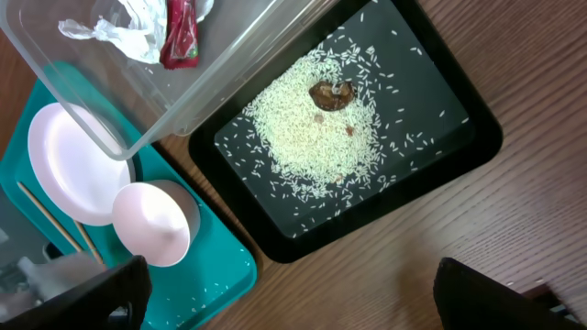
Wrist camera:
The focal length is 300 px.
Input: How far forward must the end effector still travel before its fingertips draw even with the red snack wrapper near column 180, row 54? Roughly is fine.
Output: about 27 cm
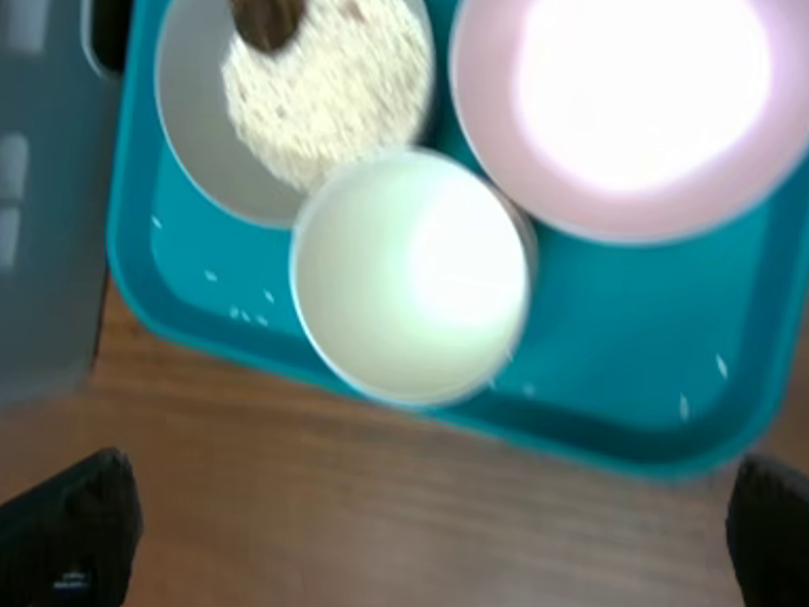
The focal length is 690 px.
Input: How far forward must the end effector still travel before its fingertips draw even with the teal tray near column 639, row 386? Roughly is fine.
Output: about 15 cm
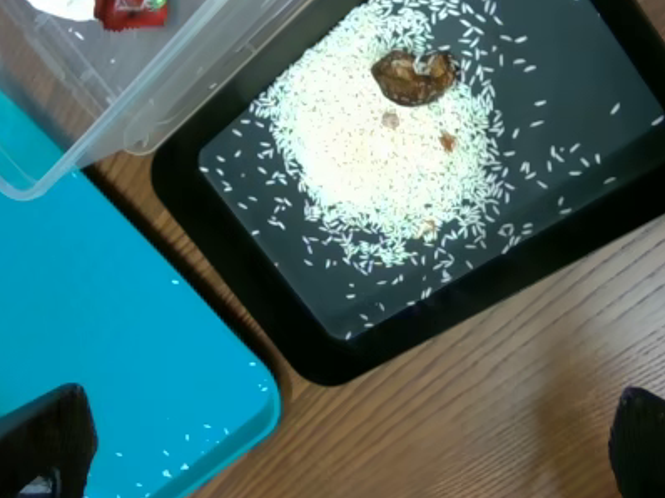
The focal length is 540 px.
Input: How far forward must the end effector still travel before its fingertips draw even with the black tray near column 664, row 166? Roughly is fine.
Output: about 20 cm
